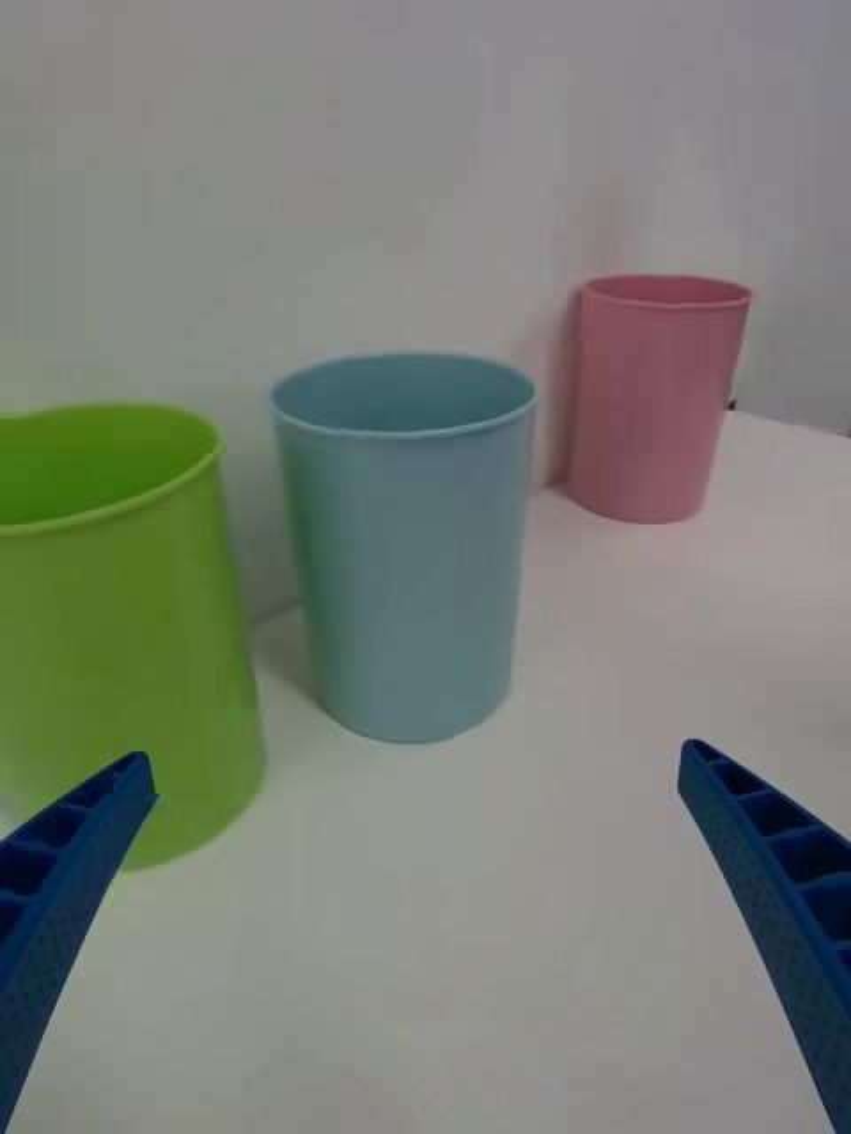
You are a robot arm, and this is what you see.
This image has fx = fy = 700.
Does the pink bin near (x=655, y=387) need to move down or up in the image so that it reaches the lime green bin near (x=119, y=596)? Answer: Down
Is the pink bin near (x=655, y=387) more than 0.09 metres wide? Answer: Yes
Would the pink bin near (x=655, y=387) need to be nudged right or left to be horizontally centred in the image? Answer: Left
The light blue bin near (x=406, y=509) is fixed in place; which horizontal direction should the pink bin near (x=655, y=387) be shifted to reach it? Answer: Left
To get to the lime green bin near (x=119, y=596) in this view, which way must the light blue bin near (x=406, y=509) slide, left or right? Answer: Left
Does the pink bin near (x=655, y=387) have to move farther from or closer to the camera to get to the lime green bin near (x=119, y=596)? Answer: Closer
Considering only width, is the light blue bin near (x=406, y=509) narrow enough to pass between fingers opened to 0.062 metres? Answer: No
